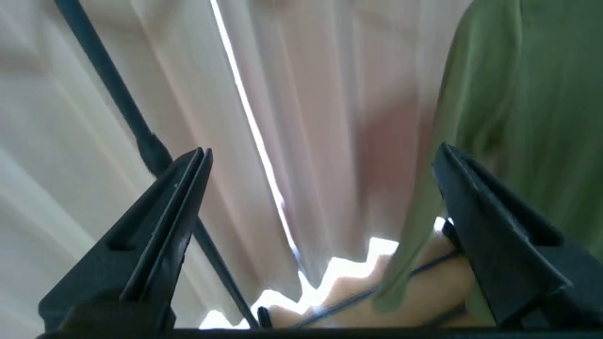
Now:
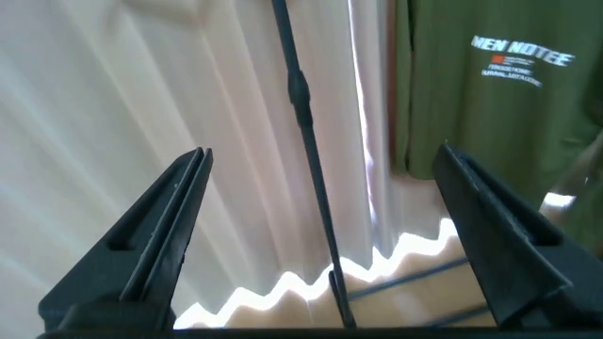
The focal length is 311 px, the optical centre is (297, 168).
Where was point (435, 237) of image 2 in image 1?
[364, 260]
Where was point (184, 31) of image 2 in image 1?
[16, 79]
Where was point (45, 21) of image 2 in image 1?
out of view
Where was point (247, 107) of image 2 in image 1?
[125, 157]
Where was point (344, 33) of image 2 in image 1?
[224, 74]
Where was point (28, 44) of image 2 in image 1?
out of view
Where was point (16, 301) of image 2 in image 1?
out of view
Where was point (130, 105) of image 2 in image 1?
out of view
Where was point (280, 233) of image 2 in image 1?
[196, 277]
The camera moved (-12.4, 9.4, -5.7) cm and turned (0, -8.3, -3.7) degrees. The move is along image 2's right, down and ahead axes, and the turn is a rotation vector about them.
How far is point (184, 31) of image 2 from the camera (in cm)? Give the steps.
Same point in image 1: (16, 79)
Lens distortion: small
With the camera's turn undone = (16, 79) rotated by (0, 8.3, 3.7) degrees = (94, 74)
Shift in x = 94 - 184 = -90 px
Pixels from centre = 94 - 297 = -203 px
Depth = (focal length × move right - pixels from centre × move ahead) / shift = (311 × (-12.4) - (-203) × (-5.7)) / (-90) = (-3856.4 - 1157.1) / (-90) = -5013.5 / (-90) = 55.7 cm
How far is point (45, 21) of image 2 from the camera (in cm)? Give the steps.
Same point in image 1: out of view, so can't triangulate
Depth ≈ 50.9 cm
